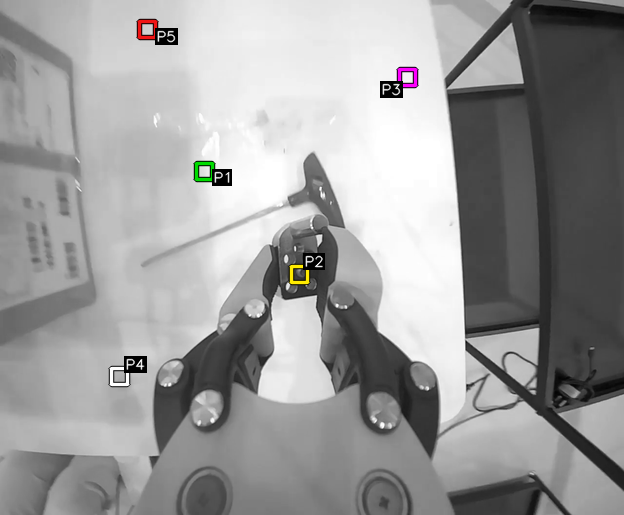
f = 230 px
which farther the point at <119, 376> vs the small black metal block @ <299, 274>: point at <119, 376>
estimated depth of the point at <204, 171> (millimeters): 202
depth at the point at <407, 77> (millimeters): 184
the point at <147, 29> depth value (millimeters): 189
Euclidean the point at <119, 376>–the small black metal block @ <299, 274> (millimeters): 251
